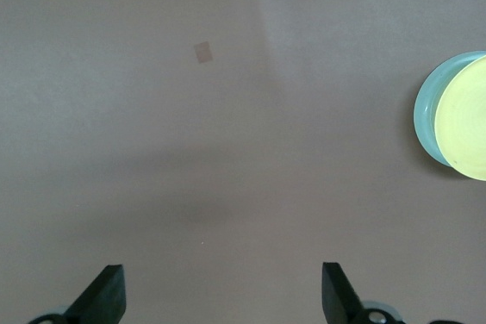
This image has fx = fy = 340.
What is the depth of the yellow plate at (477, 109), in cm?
48.7
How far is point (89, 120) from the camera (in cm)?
55.1
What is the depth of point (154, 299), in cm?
59.8
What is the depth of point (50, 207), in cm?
58.2
